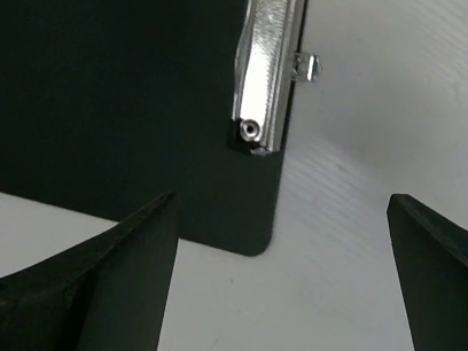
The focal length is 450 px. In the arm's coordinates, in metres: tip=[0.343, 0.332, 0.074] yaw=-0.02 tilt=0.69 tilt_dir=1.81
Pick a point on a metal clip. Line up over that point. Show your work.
Metal clip: pixel (268, 60)
Where the gripper would land: (319, 154)
Gap right in the picture ≈ -0.025 m
Gap up in the picture ≈ 0.048 m
Picture right, in the arm's axes = (cos(yaw), sin(yaw)) = (cos(-0.02), sin(-0.02)) = (1.000, -0.020)
Picture up, in the arm's axes = (-sin(yaw), cos(yaw)) = (0.020, 1.000)
Move = gap right · picture right + gap up · picture up = -0.025 · (1.000, -0.020) + 0.048 · (0.020, 1.000) = (-0.024, 0.049) m
New position = tip + move = (0.343, 0.332) + (-0.024, 0.049) = (0.319, 0.381) m
Distance to move = √((-0.024)² + 0.049²) = 0.055 m
Lined up before moving (within 0.02 m)? 0.055 ≥ 0.02, so no
